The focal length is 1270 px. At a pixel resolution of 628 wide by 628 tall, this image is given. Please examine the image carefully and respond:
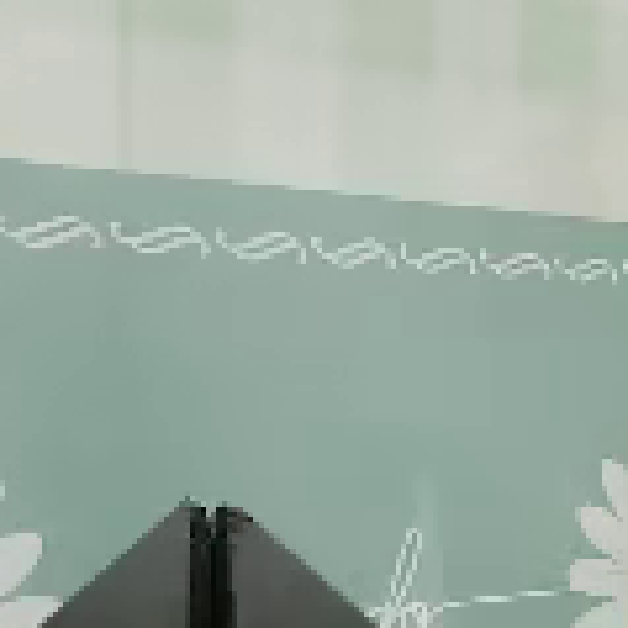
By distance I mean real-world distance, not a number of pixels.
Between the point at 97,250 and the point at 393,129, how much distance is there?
4.48 inches

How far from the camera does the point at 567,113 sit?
1.505 ft

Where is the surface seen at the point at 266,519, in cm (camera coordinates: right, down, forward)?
(-1.4, 6.1, 37.6)

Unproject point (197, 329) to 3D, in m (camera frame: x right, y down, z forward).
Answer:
(-0.034, 0.005, 0.367)

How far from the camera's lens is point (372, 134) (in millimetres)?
408

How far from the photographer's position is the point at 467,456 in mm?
423

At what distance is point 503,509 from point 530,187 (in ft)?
0.366

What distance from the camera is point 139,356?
0.355 metres

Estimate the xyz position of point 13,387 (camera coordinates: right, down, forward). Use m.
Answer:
(-0.080, 0.020, 0.333)

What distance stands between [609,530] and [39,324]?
0.229 meters

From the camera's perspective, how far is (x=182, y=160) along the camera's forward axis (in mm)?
367

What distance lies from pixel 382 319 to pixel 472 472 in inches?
2.44

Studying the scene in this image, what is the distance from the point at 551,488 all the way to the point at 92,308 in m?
0.183

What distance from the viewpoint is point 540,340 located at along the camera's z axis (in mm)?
446

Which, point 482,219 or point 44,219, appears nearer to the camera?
point 44,219

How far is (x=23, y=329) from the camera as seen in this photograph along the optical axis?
33.6 centimetres

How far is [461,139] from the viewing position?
0.430m

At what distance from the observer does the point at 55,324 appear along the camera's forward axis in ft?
1.120

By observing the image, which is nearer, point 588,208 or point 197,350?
point 197,350

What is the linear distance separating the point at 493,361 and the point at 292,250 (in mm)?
88

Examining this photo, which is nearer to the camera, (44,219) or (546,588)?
(44,219)
